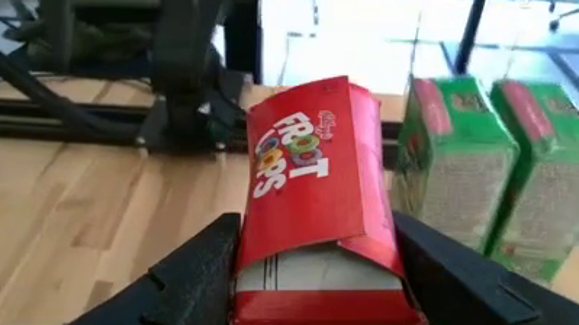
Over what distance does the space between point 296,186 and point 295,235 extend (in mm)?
13

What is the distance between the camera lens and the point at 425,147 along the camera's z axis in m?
0.24

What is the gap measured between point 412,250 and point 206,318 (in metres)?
0.04

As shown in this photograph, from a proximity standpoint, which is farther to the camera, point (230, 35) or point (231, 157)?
point (230, 35)

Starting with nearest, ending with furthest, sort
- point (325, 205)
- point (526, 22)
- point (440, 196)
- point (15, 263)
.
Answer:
point (325, 205) → point (440, 196) → point (15, 263) → point (526, 22)

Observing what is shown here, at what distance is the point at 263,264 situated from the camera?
0.291ft

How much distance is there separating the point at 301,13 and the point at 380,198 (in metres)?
3.25

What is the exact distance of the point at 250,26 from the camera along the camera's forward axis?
94.2 cm

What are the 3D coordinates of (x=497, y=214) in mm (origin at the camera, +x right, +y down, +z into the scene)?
(109, 27, 253)

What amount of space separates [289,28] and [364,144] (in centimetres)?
300.6

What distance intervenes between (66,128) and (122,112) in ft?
0.26

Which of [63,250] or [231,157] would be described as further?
[231,157]

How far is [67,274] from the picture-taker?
47.8cm

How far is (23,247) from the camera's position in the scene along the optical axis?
502 mm

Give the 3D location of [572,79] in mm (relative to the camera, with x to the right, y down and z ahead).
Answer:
(1582, -469, 2667)

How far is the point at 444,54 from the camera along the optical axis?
2800 mm

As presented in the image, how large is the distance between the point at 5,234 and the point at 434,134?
1.605 ft

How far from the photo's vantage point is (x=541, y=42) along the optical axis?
3017 mm

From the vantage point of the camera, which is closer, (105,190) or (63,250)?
(63,250)

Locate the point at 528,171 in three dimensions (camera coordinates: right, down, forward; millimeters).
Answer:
(115, 4, 231)

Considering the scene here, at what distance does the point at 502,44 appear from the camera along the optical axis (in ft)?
9.79

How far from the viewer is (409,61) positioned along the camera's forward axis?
2.70m

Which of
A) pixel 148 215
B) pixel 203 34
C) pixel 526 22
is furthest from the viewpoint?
pixel 526 22
